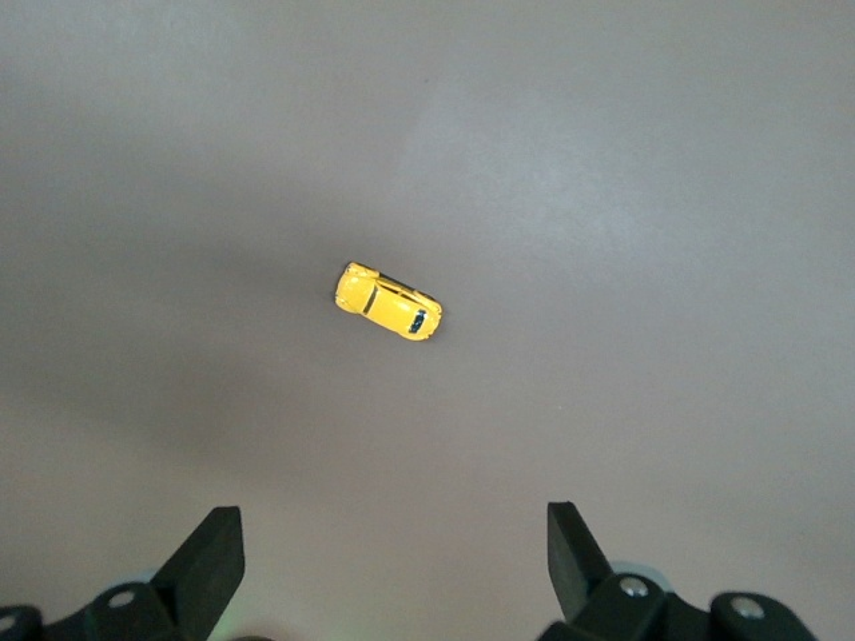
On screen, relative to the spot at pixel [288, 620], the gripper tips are higher.
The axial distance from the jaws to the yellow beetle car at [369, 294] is 33.4cm.
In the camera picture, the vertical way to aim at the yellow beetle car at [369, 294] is up.
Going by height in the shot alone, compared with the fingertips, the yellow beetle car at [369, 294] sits higher.
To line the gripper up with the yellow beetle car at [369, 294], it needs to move 4.4cm to the left.
